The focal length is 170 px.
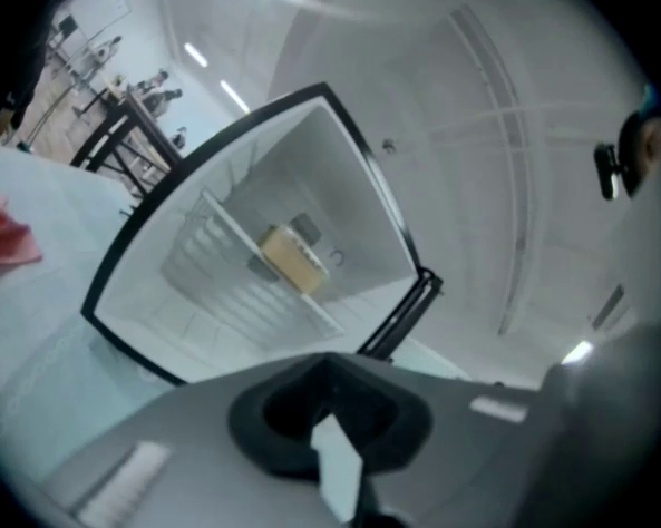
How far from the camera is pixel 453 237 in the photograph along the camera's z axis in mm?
2642

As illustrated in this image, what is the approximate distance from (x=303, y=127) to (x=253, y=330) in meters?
0.457

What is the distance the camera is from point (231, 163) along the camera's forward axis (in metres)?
0.169

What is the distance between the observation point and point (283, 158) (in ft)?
1.042

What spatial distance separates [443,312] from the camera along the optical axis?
4.061 metres

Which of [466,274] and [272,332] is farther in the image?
[466,274]

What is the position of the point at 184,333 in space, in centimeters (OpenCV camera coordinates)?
(-25.4, 12.1, 22.2)

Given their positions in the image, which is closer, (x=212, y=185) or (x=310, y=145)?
(x=212, y=185)

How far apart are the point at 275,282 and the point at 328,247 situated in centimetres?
16.6

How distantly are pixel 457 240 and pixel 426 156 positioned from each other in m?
1.531

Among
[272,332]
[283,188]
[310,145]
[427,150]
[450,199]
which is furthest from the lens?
[450,199]

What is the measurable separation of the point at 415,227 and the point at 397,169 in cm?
121.3

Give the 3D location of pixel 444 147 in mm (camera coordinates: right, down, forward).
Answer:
(1493, -1528, 1727)

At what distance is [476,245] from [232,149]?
11.090 ft

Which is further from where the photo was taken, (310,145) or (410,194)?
(410,194)

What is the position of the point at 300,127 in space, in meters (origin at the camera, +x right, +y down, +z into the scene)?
(-0.043, -0.205, 0.210)

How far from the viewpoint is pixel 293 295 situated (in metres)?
0.436

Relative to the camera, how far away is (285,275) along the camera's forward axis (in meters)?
0.231

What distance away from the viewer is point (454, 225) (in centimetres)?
247.1

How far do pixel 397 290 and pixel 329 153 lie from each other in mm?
291

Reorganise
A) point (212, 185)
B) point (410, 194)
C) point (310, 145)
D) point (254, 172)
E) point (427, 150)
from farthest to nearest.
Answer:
point (410, 194) → point (427, 150) → point (254, 172) → point (310, 145) → point (212, 185)

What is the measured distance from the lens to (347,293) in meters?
0.425

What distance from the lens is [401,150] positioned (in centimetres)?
218.9
